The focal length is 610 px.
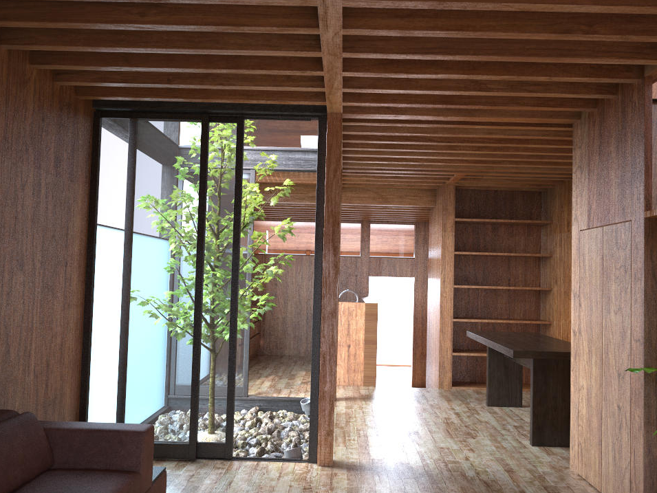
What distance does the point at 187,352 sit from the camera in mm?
4005

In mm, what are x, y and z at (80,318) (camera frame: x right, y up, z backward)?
(-1605, -462, -3964)

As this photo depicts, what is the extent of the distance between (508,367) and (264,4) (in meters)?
4.54

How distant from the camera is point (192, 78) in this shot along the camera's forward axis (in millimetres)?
3519

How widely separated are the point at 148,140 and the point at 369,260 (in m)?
5.70

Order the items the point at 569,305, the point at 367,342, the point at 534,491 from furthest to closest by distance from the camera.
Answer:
1. the point at 367,342
2. the point at 569,305
3. the point at 534,491

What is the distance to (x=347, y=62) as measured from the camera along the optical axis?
322 centimetres

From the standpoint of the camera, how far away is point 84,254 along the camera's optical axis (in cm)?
400

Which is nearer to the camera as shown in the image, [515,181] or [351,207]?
[515,181]

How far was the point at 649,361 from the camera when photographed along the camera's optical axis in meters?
3.06

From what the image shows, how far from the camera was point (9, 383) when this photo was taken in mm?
3138

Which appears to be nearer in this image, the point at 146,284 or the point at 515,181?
the point at 146,284

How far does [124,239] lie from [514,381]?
154 inches

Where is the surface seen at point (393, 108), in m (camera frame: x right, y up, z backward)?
(0.43, 0.91, -4.02)

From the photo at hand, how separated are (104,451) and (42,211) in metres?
1.41

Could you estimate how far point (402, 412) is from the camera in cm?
553

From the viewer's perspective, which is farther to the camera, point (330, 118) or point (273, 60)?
point (330, 118)

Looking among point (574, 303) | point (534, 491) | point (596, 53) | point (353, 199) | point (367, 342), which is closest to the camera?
point (596, 53)

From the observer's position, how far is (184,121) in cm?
408

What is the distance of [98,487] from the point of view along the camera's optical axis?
100 inches

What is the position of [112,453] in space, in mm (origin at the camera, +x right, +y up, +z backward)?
(-998, -957, -2832)

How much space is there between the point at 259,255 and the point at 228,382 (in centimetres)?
549

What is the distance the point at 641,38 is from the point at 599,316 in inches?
64.9
